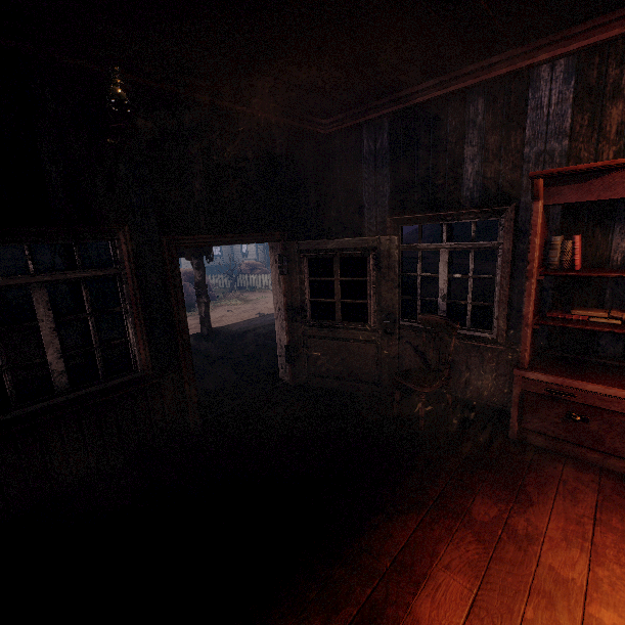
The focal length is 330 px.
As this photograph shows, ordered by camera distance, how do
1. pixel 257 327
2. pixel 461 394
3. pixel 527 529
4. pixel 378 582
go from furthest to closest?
pixel 257 327, pixel 461 394, pixel 527 529, pixel 378 582

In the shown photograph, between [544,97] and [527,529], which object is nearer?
[527,529]

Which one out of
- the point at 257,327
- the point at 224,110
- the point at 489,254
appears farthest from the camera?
the point at 489,254

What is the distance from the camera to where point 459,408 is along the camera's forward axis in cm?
419

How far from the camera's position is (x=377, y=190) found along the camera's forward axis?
4.71 metres

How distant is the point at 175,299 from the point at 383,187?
3.18 meters

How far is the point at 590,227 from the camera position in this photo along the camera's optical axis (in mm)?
3257

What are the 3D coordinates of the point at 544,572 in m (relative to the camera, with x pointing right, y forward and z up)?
(1.52, 2.18, -1.70)

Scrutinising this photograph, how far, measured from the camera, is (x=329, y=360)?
187 inches

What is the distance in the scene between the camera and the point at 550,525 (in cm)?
252

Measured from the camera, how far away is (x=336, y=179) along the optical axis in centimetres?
516

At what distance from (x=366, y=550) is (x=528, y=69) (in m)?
4.63

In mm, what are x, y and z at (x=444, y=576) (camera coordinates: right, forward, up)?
(858, 2163, -1720)

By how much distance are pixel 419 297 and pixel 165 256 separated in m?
3.33

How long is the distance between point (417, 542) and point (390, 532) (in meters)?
0.20

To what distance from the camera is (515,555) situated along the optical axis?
2297 mm

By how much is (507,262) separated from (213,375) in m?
4.64

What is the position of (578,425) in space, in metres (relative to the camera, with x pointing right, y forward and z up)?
(2.50, 3.13, -1.06)

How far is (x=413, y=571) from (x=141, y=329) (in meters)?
3.12

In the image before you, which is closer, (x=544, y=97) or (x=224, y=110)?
(x=544, y=97)

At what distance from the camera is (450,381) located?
383 cm

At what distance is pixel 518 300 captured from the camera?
150 inches

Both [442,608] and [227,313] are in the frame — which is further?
[227,313]
